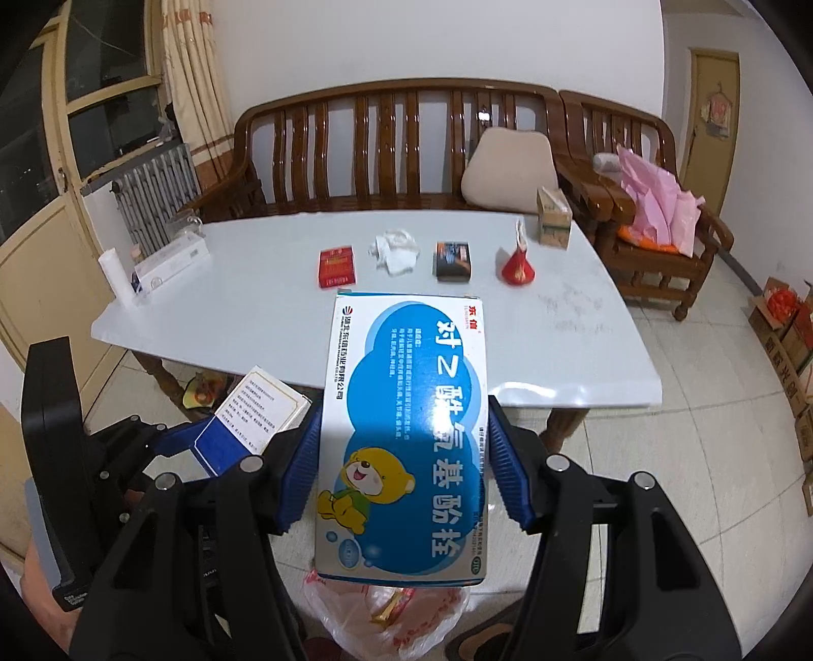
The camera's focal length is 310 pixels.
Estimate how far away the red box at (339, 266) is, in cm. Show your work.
True span ≈ 5.6 cm
Endpoints: (318, 269), (353, 265)
Apparent span = √((353 − 318)² + (269 − 265)²) = 35 px
Depth = focal length × true span ÷ apparent span = 310 × 5.6 ÷ 35 = 49.6 cm
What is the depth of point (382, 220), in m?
0.647
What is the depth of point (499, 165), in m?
1.133
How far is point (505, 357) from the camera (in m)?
0.348
